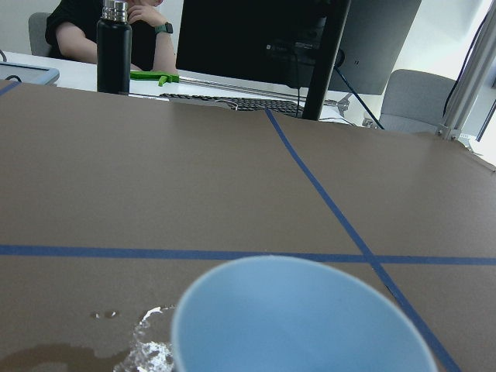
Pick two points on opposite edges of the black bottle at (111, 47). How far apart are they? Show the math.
Physical size ≈ 6.7 cm
Edge pixels: (97, 47), (130, 47)
Size in the image = 130 − 97 = 33 px
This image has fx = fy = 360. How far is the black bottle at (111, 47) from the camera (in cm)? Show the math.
Distance from the camera = focal length × physical size / size in the image = 360 × 6.7 / 33 = 73.1 cm
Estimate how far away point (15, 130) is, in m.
0.392
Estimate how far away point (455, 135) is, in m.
0.699
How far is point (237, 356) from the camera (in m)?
0.179
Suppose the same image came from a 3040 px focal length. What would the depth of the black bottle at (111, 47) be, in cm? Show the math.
Distance from the camera = focal length × physical size / size in the image = 3040 × 6.7 / 33 = 617.2 cm
